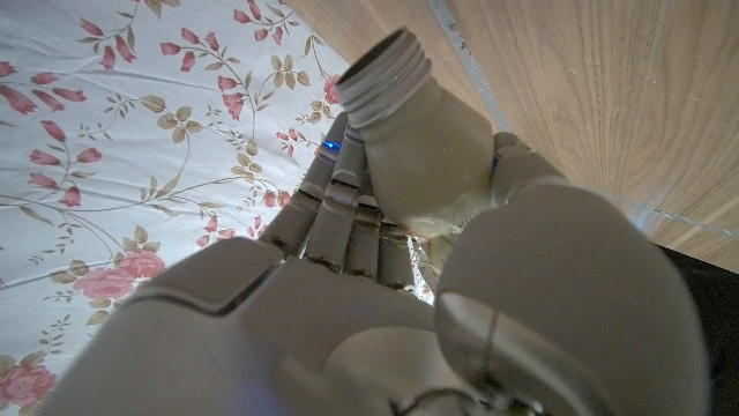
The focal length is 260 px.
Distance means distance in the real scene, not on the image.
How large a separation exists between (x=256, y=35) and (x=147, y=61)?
146 mm

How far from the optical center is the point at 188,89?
0.365 m

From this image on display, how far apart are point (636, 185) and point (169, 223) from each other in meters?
0.699

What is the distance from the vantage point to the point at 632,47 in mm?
185

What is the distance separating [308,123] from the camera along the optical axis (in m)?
0.485

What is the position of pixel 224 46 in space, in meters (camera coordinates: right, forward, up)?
(-0.216, 0.371, 0.227)

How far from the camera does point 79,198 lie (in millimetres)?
340

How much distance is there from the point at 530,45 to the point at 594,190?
0.340 meters

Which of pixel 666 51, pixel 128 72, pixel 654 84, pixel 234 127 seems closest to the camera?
pixel 666 51

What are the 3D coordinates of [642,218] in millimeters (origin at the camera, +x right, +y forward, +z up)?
(477, 456, -3)

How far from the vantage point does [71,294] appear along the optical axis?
36.8cm

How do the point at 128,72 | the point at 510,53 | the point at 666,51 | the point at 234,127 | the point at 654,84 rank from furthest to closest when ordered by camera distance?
the point at 234,127 → the point at 128,72 → the point at 510,53 → the point at 654,84 → the point at 666,51

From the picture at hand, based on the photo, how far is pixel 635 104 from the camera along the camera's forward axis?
0.754 ft

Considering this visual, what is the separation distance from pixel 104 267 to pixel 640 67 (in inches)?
25.75

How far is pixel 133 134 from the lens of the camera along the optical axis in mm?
348

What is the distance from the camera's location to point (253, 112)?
0.423 metres

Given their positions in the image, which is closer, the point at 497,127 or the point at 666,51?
the point at 666,51

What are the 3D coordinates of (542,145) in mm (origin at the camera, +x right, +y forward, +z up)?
(258, 393, 102)

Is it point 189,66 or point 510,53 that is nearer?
point 510,53

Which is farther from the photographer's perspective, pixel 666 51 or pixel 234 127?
pixel 234 127

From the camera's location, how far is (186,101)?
368 mm

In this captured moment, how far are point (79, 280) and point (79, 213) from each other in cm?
9.6

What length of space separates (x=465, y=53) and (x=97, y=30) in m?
0.424
